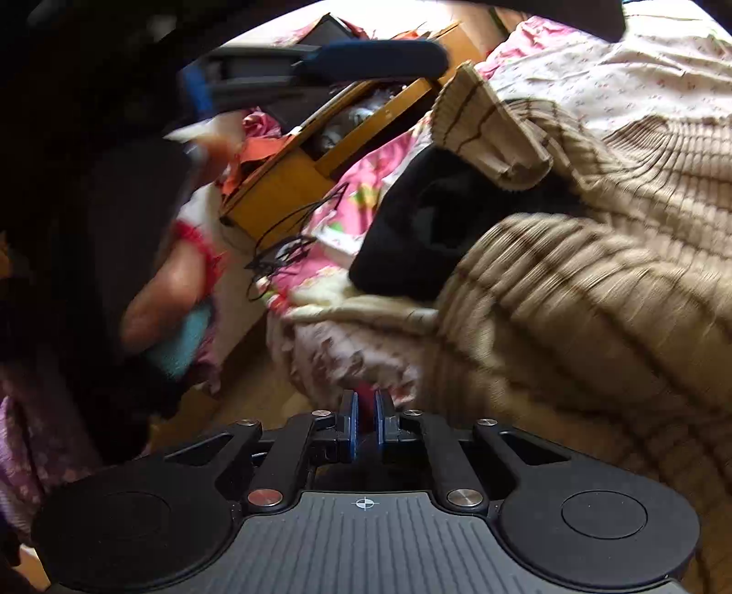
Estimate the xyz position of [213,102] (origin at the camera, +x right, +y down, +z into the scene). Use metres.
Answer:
(-0.049, -0.068, 0.085)

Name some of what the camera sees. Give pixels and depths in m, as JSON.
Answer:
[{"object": "wooden desk", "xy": [293, 183], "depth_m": 1.174}]

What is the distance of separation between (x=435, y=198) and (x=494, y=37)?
244.2cm

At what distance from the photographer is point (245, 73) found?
92 millimetres

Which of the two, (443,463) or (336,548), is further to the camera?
(443,463)

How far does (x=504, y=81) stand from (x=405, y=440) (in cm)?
71.1

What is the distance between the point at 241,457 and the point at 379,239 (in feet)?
0.84

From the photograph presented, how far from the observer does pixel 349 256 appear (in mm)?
376

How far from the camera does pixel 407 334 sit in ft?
0.83

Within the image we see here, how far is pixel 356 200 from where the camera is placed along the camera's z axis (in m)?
0.54

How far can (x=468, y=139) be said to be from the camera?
24.5 cm

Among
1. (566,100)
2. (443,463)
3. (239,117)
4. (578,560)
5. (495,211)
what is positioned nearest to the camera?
(578,560)

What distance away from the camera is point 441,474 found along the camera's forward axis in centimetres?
6.3

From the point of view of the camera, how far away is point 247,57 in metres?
0.09

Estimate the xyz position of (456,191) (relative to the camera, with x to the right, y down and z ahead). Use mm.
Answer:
(66, -91, 233)

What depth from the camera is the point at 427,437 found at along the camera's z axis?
0.267 feet

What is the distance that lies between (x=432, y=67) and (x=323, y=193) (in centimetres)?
118.0

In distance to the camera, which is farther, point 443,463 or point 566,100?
point 566,100
